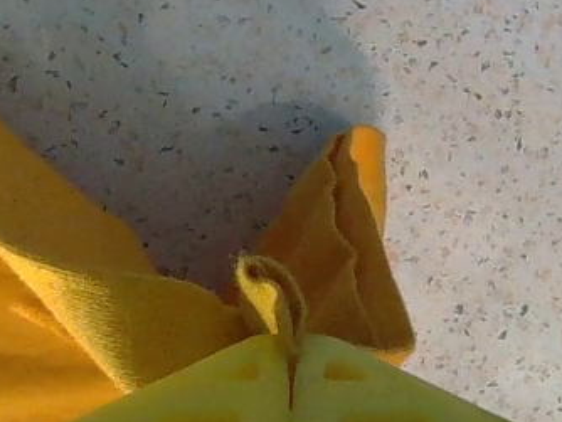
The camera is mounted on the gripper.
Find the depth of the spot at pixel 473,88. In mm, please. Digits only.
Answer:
211
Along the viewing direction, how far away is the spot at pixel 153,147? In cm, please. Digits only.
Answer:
18.8
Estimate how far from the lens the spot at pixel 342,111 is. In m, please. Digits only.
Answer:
0.201
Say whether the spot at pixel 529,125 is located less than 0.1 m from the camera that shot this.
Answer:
No.
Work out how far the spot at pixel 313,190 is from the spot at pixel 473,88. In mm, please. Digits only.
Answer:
66
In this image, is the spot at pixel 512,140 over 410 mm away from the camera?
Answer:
No.
